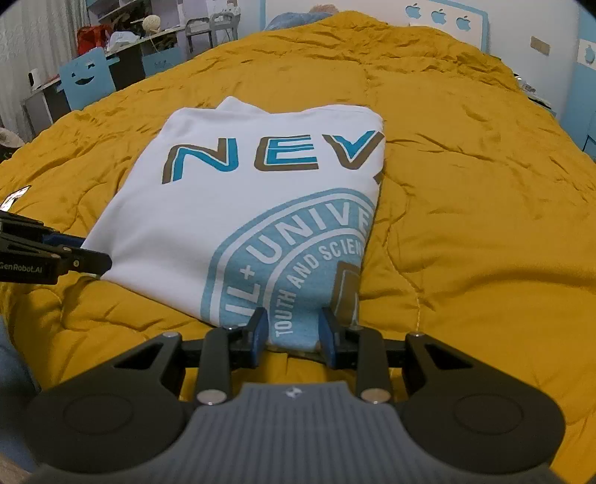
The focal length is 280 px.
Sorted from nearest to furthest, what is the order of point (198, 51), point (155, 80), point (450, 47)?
point (155, 80)
point (450, 47)
point (198, 51)

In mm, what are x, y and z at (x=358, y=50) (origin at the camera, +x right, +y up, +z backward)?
(288, 938, -1030)

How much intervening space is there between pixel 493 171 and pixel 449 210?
0.461ft

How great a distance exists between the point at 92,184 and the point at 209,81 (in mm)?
523

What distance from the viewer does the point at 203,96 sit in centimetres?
53.7

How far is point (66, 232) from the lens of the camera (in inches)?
8.71

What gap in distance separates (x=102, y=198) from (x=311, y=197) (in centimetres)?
25.2

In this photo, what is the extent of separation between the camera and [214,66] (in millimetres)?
832

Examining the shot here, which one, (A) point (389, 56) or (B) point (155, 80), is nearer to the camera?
(B) point (155, 80)

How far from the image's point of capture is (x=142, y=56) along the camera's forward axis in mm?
1589

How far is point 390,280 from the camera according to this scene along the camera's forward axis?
0.165m

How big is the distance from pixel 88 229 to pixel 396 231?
0.288 meters

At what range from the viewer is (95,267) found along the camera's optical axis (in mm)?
181

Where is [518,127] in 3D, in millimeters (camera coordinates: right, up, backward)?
(481, 270, -418)

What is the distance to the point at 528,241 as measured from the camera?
182 millimetres

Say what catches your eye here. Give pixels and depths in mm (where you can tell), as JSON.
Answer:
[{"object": "shirt", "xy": [231, 209]}, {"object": "face cut-out", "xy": [88, 80], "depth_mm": 1256}, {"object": "quilt", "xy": [466, 223], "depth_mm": 202}, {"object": "cluttered desk", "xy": [149, 37], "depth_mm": 1400}]

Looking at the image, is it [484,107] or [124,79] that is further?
[124,79]

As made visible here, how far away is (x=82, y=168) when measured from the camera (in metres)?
0.335
